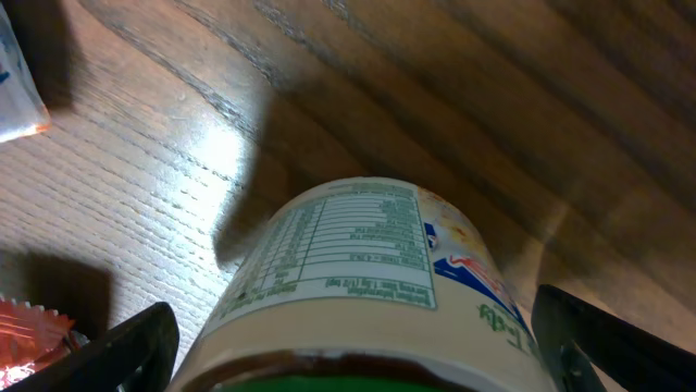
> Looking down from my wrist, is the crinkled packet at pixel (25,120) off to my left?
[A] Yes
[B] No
[A] Yes
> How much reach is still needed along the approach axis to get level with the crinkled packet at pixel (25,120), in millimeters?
15 mm
